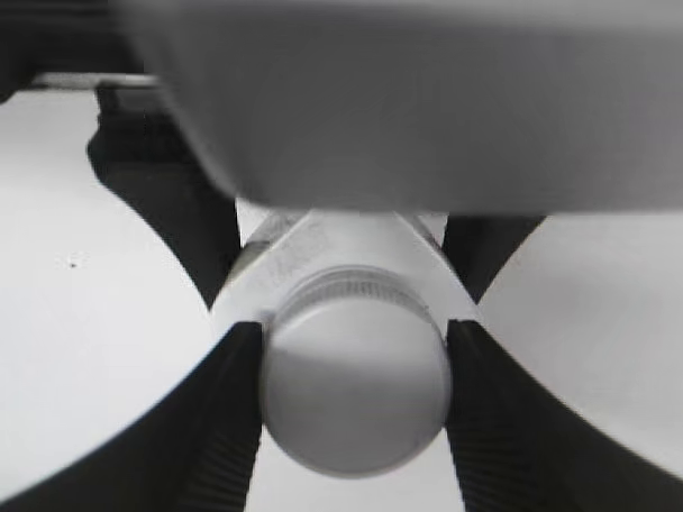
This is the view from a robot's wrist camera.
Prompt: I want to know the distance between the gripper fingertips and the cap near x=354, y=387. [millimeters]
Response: 15 millimeters.

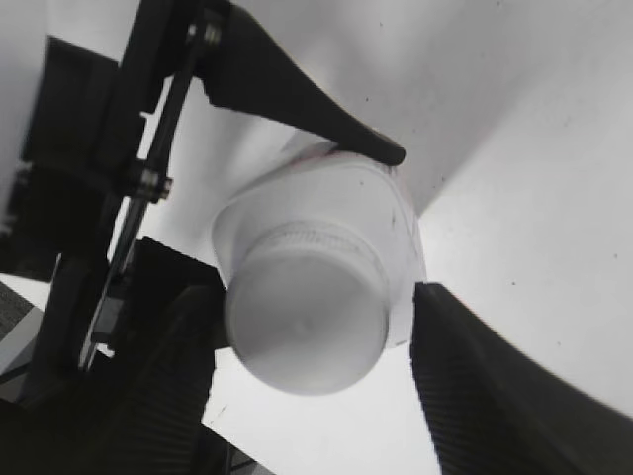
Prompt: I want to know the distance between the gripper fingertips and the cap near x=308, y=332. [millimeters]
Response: 9 millimeters.

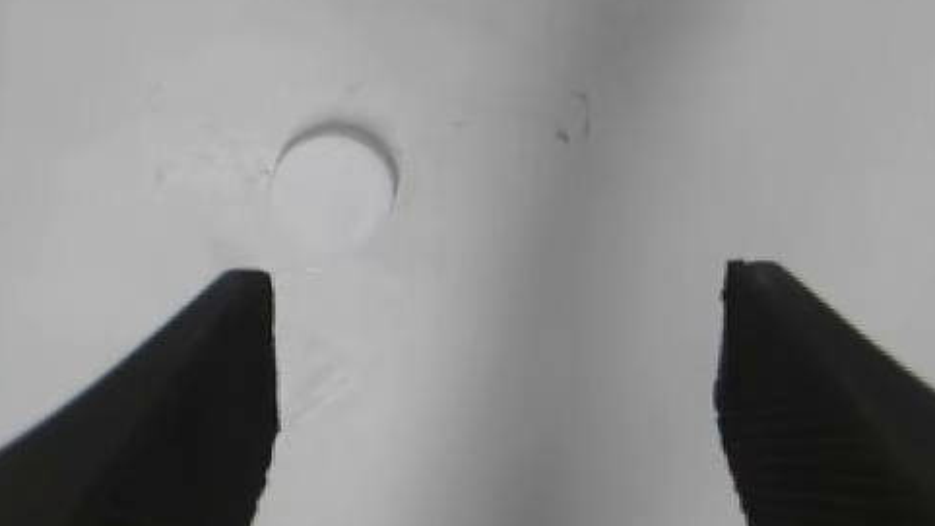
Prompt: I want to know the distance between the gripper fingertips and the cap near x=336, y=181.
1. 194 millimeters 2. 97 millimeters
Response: 1

